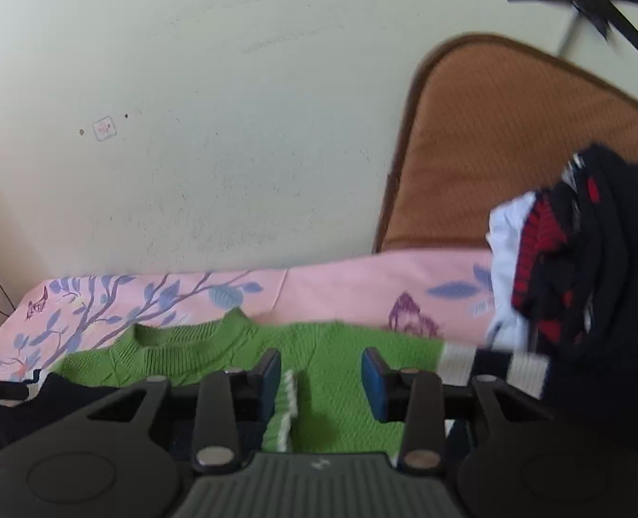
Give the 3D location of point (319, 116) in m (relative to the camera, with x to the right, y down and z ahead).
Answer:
(0.000, -0.120, 0.277)

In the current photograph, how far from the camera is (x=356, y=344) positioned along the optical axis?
22.6 centimetres

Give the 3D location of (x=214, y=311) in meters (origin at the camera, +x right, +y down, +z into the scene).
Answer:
(-0.105, 0.052, 0.336)

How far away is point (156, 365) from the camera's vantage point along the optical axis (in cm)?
26.0

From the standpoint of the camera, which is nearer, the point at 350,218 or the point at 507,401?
the point at 507,401

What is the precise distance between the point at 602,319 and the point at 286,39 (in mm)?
288

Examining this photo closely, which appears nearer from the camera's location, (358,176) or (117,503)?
(117,503)

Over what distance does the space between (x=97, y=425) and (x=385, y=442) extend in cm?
15.8

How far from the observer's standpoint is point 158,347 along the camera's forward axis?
273 millimetres

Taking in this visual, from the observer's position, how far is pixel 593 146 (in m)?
0.20

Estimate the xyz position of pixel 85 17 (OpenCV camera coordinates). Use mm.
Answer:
(-237, -251, 232)

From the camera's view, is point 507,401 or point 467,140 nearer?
point 507,401

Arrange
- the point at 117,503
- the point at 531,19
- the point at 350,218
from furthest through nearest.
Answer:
the point at 350,218
the point at 531,19
the point at 117,503

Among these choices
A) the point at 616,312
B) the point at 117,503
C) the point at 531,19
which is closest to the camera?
the point at 117,503

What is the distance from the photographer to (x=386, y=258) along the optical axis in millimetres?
320

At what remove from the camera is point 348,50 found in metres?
0.24

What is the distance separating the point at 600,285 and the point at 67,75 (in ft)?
1.61

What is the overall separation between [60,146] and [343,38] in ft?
1.12

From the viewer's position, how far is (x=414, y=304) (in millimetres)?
269

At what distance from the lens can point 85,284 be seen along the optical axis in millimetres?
431

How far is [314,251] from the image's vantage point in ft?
1.17

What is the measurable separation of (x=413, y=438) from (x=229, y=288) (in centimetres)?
32.2

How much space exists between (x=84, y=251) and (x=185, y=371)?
0.29 m
